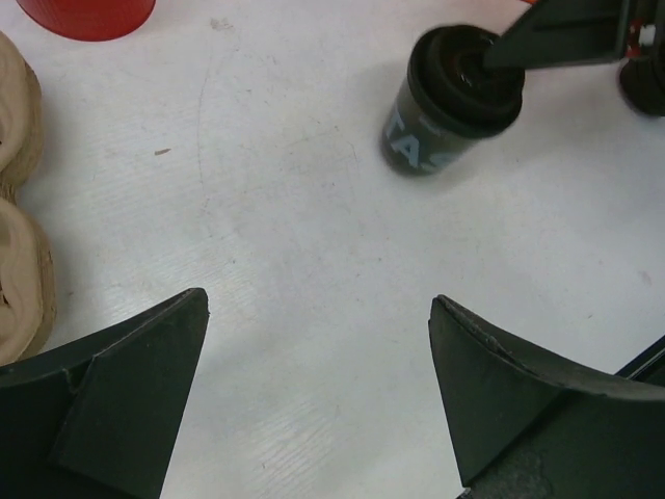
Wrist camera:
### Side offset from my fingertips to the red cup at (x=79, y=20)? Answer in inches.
For the red cup at (x=79, y=20): 7.3 in to the left.

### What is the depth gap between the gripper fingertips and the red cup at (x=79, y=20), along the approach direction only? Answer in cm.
That'd be 24.2 cm.

